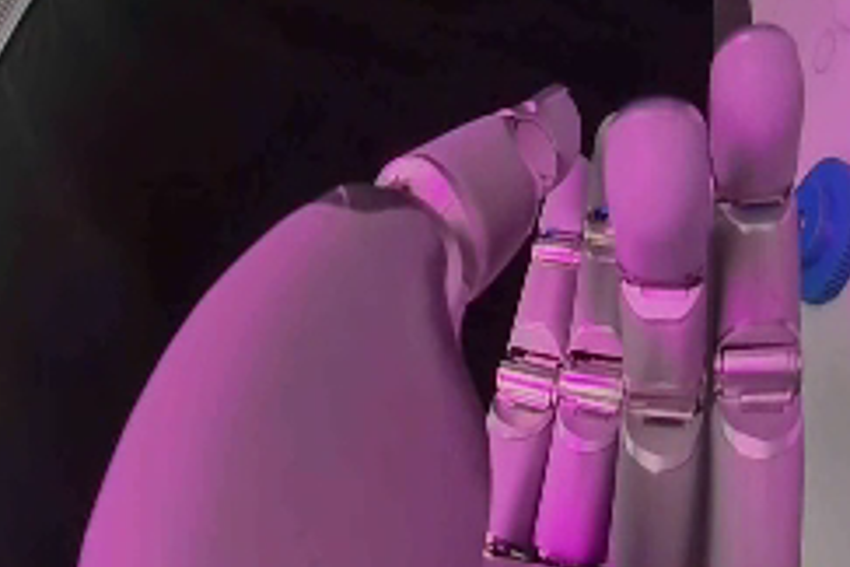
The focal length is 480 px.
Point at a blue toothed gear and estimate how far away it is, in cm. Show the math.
Position in the image: (834, 208)
Endpoints: (832, 159), (832, 295)
Size in pixels = 295 - 159 = 136 px
Real size ≈ 5.0 cm
Distance = focal length · real size / size in pixels = 480 · 5.0 / 136 = 17.6 cm
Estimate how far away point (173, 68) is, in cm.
80.8
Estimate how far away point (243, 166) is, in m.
0.740
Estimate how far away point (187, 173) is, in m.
0.745
